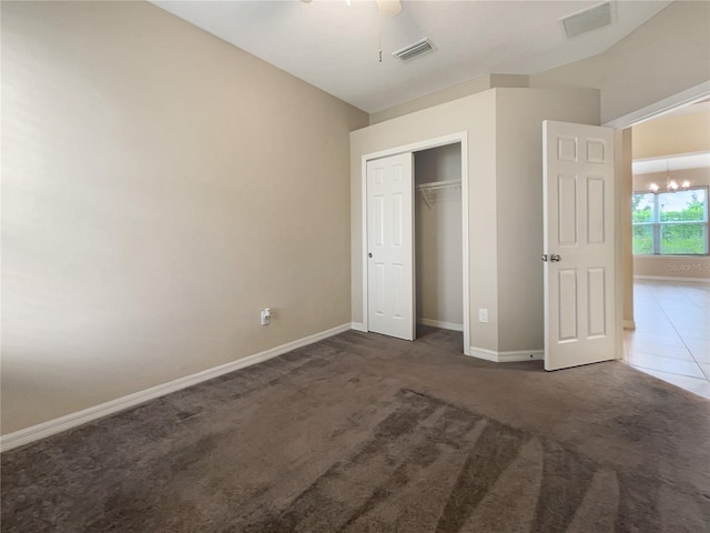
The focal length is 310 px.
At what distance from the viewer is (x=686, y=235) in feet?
24.7

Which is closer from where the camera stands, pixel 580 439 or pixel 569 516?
pixel 569 516

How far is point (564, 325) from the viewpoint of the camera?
104 inches

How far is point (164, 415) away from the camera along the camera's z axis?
203cm

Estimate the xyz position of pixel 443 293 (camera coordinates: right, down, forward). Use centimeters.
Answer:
(117, 36, 406)

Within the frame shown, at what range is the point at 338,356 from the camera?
3043 millimetres

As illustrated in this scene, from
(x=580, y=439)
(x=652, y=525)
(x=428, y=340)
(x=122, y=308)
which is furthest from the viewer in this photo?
(x=428, y=340)

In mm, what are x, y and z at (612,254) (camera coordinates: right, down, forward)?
(2316, -105, 2754)

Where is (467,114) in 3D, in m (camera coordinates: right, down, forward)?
(1.09, -1.47, 2.98)

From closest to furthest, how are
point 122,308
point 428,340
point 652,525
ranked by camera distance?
point 652,525 → point 122,308 → point 428,340

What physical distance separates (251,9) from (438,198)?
2.76 meters

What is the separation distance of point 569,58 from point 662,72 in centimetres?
87

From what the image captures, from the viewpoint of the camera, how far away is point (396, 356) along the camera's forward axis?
9.94 ft

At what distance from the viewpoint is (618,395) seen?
7.10 ft

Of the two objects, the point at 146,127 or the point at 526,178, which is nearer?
the point at 146,127

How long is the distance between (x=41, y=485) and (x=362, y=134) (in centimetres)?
391

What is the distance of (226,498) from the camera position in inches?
53.2

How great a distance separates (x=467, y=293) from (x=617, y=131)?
195 centimetres

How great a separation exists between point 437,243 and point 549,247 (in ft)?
5.27

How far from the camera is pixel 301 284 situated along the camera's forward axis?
3.35m

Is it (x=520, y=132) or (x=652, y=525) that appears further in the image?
(x=520, y=132)

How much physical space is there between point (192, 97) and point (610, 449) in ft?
11.8

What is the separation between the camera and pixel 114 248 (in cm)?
206
